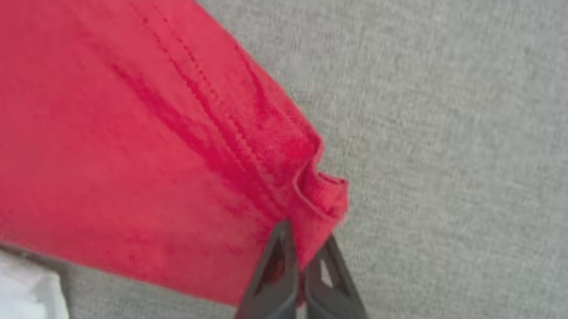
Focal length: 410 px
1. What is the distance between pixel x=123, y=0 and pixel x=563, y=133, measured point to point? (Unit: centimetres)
16
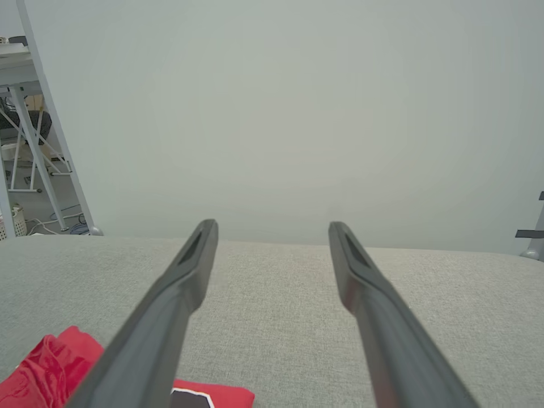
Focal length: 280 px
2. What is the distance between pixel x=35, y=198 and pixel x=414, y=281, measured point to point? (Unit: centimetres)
256
